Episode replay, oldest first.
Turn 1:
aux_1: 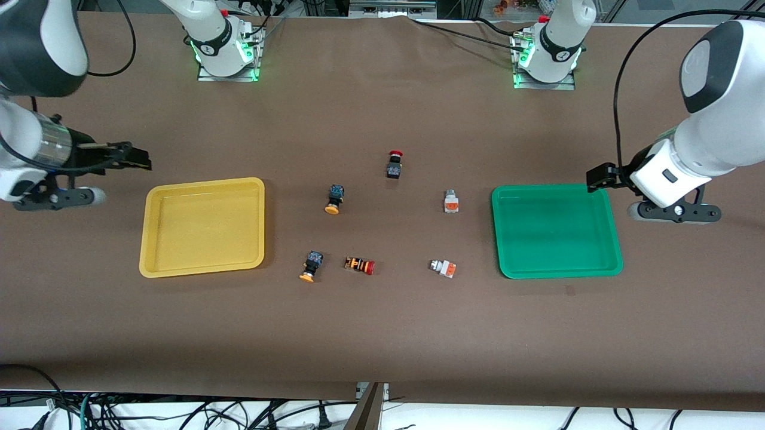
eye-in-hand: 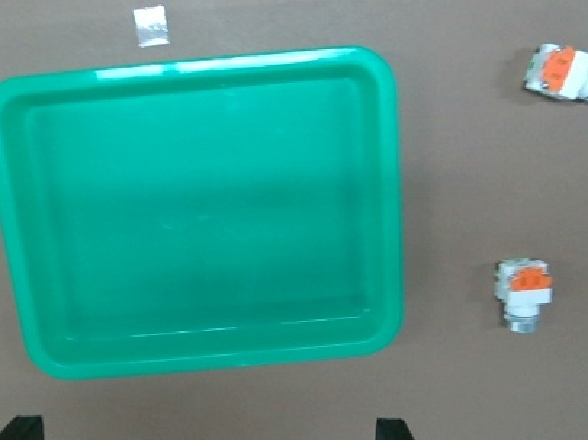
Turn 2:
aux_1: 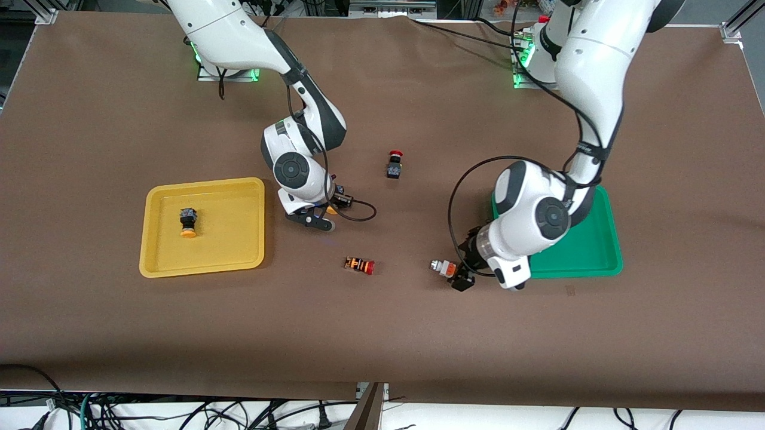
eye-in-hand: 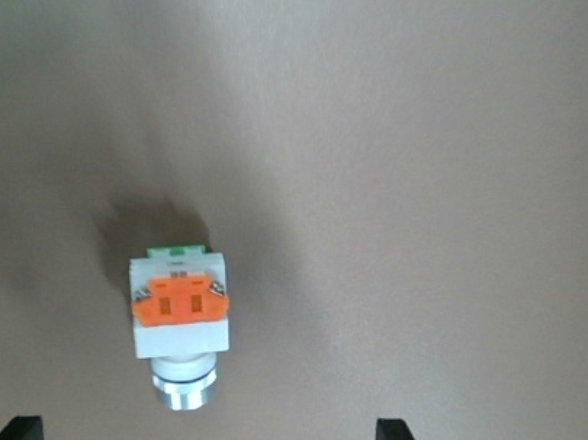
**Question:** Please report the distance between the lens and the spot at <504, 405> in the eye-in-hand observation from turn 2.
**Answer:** 12.6 inches.

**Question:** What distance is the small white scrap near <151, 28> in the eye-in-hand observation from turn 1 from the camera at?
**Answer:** 18.0 inches.

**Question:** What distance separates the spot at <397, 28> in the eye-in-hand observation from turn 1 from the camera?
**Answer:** 18.6 inches.

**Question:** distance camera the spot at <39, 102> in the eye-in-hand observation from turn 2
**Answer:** 8.1 inches.

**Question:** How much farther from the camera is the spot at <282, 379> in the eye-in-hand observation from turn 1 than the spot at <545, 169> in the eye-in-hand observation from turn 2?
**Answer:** 11.2 inches.

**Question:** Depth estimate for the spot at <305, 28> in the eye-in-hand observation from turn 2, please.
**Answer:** 8.5 inches.

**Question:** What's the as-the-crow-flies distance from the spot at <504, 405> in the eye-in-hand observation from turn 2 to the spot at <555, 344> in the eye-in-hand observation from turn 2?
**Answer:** 1.7 inches.

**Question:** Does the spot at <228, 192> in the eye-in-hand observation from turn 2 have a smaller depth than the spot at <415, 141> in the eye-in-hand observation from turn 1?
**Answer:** Yep.

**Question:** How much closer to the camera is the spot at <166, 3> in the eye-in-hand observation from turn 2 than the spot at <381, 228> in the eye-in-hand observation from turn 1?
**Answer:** 11.5 inches.

